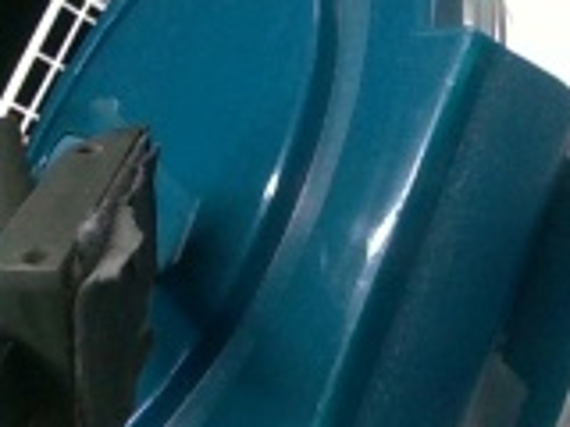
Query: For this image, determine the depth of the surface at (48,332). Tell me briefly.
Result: Somewhere near 0.072 m.
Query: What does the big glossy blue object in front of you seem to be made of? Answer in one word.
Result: Plastic
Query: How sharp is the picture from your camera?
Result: It is rather blurry and low in detail.
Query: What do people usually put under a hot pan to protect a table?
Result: A trivet or heatproof mat
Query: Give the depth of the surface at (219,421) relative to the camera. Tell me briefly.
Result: Roughly 0.098 m.
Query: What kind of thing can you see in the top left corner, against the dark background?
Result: White wire grid or rack
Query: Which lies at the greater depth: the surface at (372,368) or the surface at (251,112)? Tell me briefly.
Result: That's the surface at (251,112).
